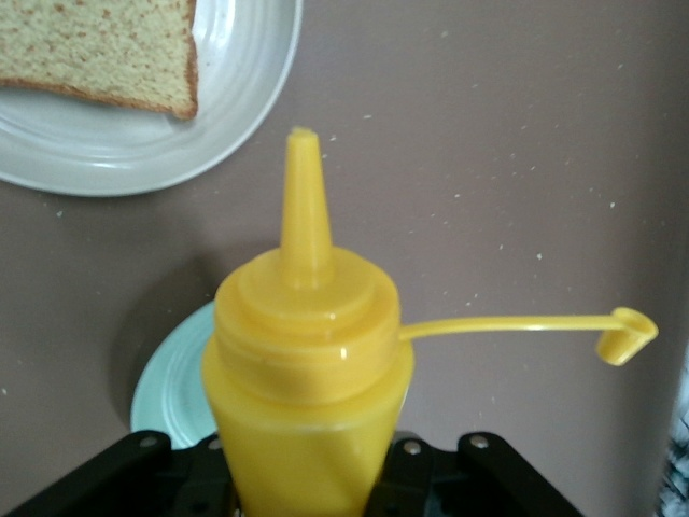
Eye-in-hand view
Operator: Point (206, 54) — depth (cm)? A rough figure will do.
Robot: 22 centimeters.
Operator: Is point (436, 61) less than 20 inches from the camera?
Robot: Yes.
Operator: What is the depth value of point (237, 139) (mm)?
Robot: 228 millimeters.
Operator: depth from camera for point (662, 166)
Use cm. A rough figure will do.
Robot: 40 centimeters.
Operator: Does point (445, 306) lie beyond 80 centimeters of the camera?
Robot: No.
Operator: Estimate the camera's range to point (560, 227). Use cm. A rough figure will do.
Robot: 38 centimeters.
